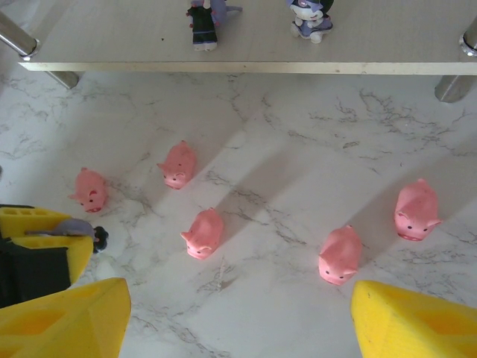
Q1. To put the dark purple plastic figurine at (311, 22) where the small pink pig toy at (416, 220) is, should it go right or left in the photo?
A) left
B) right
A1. B)

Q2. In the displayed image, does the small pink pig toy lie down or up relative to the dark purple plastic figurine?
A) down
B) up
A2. A)

